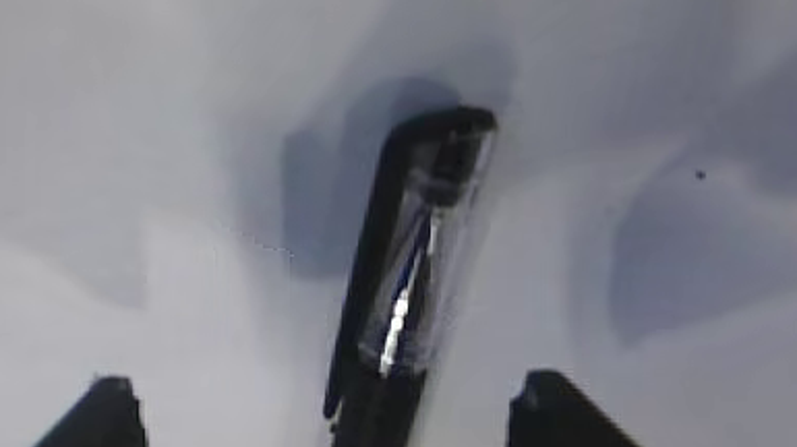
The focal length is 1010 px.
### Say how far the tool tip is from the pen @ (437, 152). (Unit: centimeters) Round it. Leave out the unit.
3

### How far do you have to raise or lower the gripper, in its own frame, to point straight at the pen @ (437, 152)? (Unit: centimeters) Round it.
3 up

